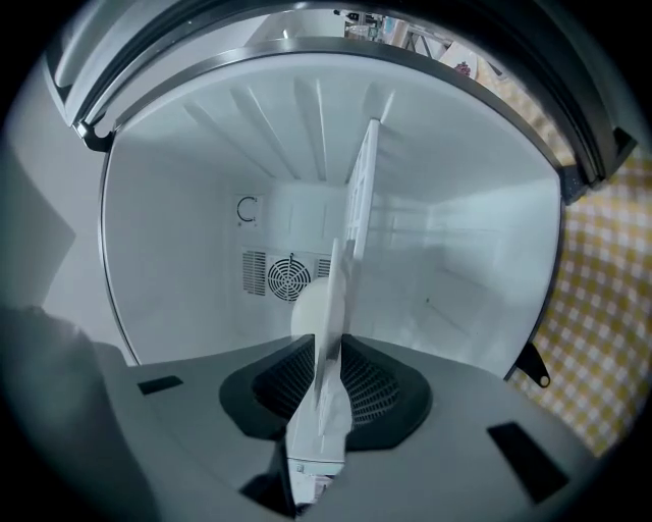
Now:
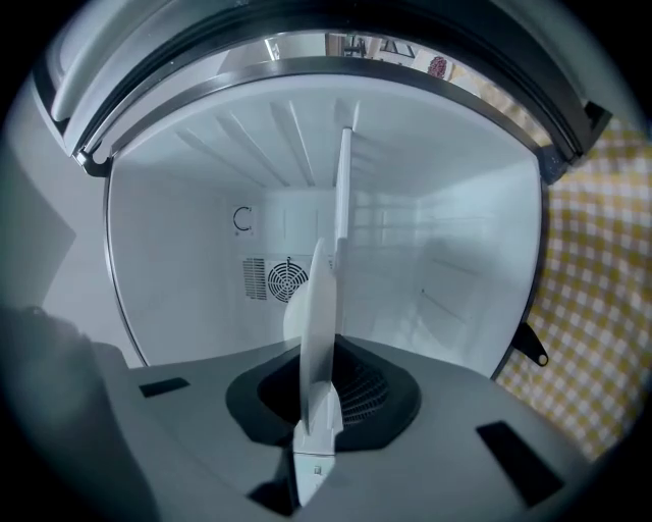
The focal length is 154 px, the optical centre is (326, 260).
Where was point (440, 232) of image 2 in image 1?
[452, 242]
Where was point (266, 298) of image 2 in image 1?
[264, 294]
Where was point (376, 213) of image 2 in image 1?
[387, 216]
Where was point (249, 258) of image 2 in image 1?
[249, 251]
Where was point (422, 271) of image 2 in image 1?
[428, 280]
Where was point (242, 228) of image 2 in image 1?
[246, 219]
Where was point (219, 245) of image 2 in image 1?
[220, 234]
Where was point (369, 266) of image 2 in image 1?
[374, 270]
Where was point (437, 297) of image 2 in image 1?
[442, 308]
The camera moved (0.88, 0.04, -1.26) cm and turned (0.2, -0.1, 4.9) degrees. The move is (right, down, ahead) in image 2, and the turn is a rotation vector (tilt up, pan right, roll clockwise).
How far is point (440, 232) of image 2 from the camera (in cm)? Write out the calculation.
Match in image 1: (452, 242)
Lens distortion: too large to triangulate
Estimated depth ~ 21.0 cm
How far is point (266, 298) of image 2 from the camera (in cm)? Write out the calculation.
Match in image 1: (264, 294)
Lens distortion: small
With the camera's turn undone = (264, 294) rotated by (-0.2, 0.1, -4.9) degrees = (267, 300)
Disparity in y = 300 - 298 = 2 px, too small to triangulate
Estimated depth ~ 29.9 cm
